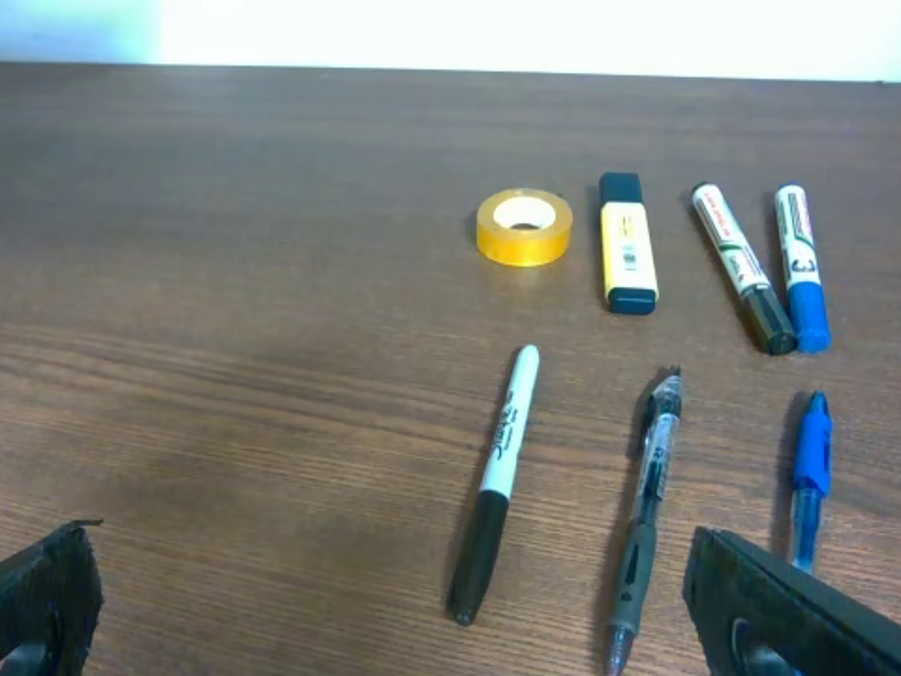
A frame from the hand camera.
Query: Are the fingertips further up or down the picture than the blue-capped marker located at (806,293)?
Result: down
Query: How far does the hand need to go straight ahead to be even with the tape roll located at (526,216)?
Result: 286 millimetres
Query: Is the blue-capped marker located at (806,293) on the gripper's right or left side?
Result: right
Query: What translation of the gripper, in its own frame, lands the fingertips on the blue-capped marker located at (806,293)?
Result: 202 millimetres right; 35 millimetres down; 213 millimetres forward
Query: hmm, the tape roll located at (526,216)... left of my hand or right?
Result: right
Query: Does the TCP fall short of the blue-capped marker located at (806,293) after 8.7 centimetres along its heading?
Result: yes
